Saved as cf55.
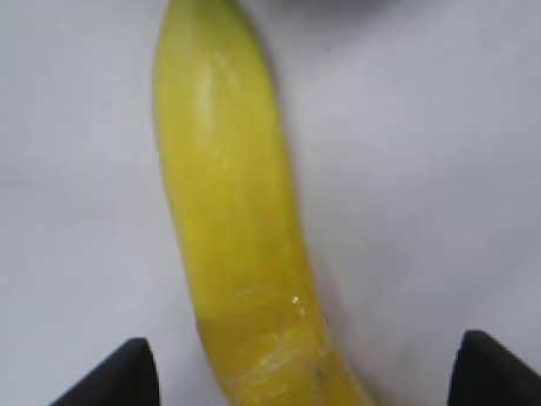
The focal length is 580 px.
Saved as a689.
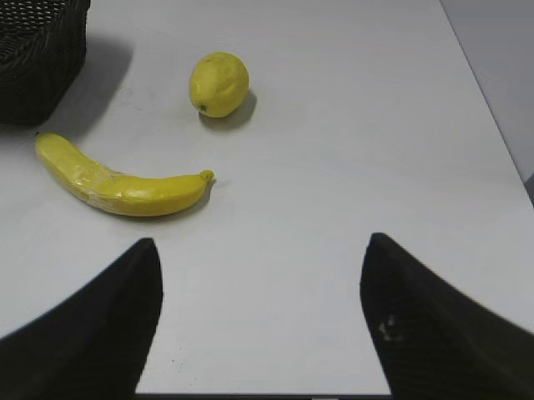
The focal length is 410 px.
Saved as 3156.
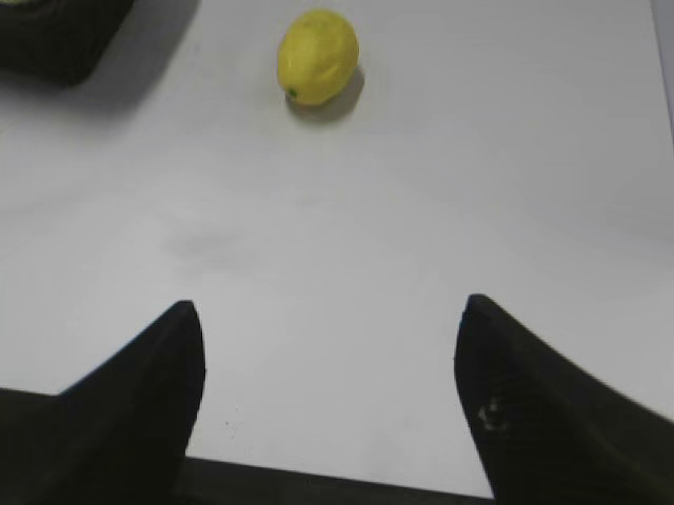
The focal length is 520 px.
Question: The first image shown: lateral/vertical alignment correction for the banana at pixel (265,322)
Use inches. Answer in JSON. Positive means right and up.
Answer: {"right_in": -0.4, "up_in": 0.2}

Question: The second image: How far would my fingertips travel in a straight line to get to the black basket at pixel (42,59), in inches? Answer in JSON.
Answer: {"result_in": 14.7}

